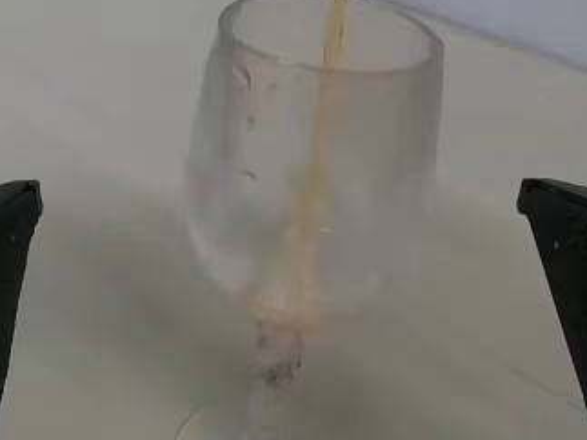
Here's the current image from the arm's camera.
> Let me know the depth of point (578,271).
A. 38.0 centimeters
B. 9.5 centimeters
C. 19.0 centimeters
B. 9.5 centimeters
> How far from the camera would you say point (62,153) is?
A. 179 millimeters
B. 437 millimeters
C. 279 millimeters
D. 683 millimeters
B. 437 millimeters
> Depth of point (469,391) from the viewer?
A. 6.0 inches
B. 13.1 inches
B. 13.1 inches
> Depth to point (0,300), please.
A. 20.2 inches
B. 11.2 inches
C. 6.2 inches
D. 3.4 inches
D. 3.4 inches
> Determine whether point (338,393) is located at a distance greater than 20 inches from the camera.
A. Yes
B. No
B. No
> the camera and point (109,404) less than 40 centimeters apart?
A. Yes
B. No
A. Yes
